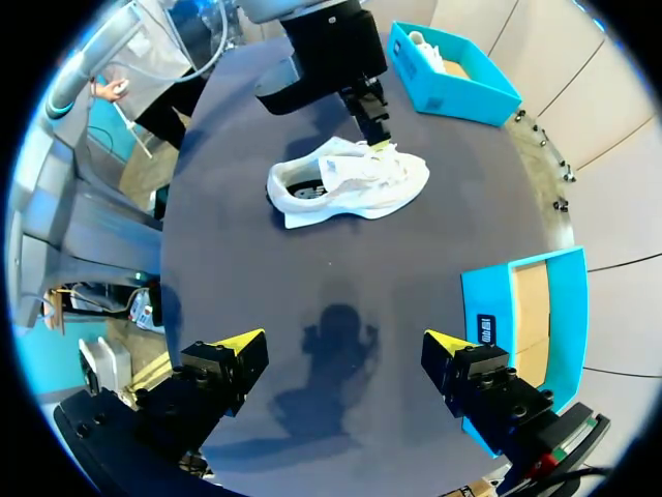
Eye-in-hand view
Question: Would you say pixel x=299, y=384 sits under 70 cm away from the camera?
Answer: Yes.

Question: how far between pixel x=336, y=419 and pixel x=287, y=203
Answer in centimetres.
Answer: 40.0

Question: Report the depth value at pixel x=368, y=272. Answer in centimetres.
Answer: 38.0

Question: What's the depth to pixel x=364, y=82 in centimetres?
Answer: 14.0

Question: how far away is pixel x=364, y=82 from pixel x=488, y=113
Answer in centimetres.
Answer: 52.8

